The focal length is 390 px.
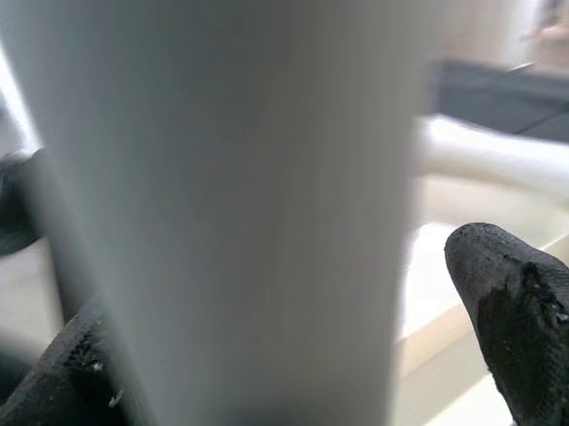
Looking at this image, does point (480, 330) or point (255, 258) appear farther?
point (480, 330)

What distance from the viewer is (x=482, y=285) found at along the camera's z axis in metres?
0.080

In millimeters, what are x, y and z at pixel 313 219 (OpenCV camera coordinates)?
(4, 1, 51)

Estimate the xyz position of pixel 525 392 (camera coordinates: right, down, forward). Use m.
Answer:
(0.041, 0.030, 0.065)

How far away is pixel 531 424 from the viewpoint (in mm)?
64

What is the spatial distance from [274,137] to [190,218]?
0.016m

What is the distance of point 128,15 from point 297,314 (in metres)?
0.043

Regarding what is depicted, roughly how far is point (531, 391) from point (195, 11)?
0.247 ft

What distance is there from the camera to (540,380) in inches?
2.46

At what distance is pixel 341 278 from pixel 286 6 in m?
0.036

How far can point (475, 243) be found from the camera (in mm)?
84

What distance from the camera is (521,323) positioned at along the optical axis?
0.223 ft

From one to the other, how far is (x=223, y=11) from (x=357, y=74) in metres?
0.017

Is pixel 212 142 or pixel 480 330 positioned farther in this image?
pixel 480 330

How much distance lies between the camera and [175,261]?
2.16 inches

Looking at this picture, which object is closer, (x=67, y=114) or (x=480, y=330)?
(x=67, y=114)

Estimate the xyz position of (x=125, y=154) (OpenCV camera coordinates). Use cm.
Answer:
(-2.0, -0.7, 4.9)

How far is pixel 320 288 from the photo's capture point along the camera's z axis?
5.6 centimetres

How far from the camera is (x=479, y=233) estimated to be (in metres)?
0.085

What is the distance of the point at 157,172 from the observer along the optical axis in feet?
0.162
